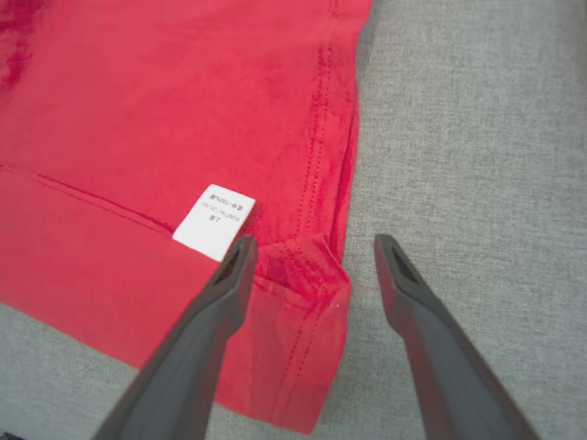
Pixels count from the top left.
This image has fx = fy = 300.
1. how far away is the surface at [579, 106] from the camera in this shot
13.2 cm, roughly.
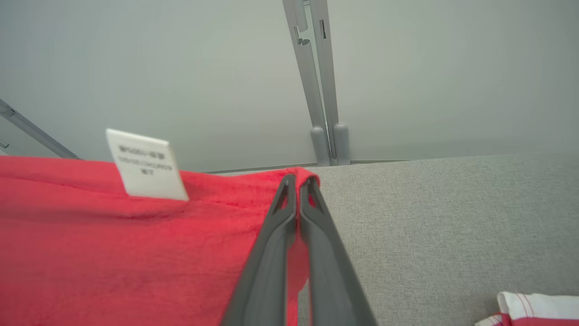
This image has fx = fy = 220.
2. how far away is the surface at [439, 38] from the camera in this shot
43.2 cm, roughly.
